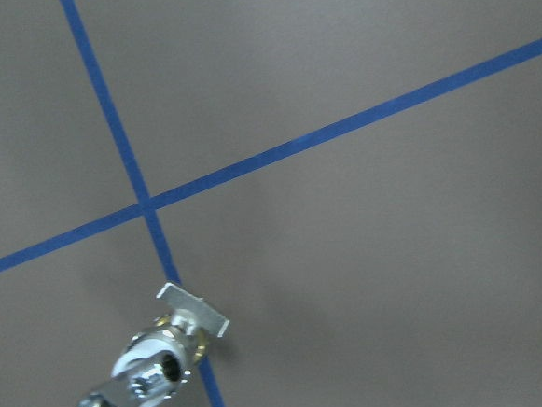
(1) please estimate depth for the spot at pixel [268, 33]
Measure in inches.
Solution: roughly 12.3 inches
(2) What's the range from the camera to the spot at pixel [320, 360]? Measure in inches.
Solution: roughly 12.4 inches
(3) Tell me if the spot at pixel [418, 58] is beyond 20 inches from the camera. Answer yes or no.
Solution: no
